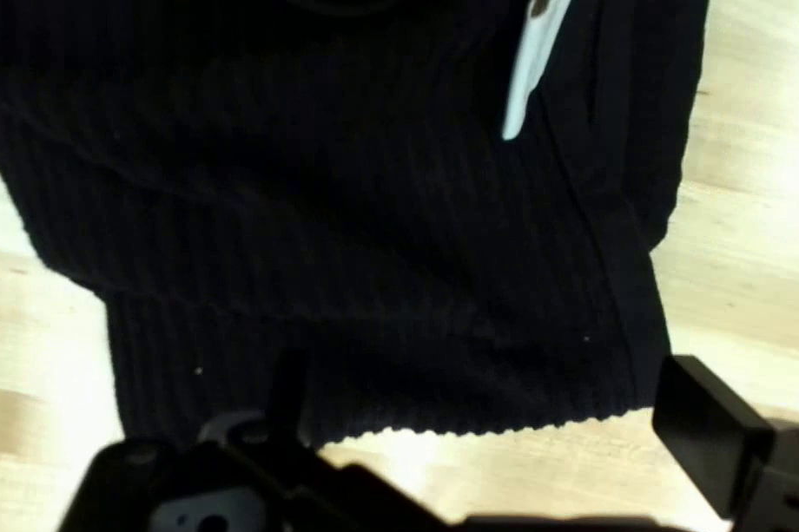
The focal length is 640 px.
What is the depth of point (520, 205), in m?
0.20
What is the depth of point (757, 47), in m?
0.23
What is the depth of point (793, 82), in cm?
23.6
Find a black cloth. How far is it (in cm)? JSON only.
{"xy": [267, 179], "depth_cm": 17.5}
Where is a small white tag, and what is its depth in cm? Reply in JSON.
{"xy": [522, 83], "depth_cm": 16.9}
